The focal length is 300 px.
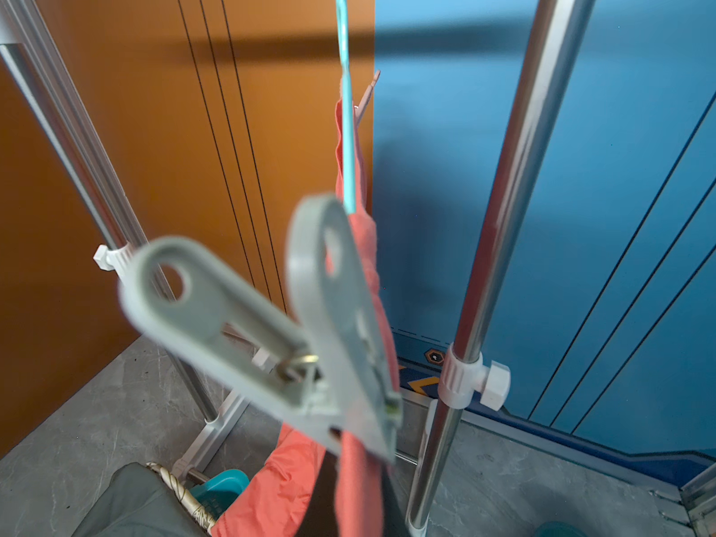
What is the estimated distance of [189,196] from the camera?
23.61 inches

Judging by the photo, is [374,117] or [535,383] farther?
[535,383]

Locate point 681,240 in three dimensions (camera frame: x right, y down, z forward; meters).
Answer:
(0.375, -0.030, 0.353)

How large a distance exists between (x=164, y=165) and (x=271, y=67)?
1.059 feet

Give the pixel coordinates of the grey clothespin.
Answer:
[329, 325]

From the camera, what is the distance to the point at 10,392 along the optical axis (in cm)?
59.0

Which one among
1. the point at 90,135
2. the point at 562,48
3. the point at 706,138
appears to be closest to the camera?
the point at 562,48

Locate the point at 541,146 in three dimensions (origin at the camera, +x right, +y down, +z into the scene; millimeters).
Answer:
(86, -54, 142)

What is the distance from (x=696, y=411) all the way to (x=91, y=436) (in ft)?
3.441

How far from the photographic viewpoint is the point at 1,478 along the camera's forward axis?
53.9 cm

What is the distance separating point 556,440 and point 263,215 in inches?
27.16

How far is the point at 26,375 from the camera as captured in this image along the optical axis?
1.993 feet

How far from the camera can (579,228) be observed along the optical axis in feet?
1.260

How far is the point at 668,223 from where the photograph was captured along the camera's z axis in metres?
0.349

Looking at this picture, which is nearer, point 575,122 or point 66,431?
point 575,122

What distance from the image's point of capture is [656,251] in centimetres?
36.8

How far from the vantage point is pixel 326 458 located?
7.6cm

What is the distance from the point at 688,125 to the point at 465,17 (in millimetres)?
240
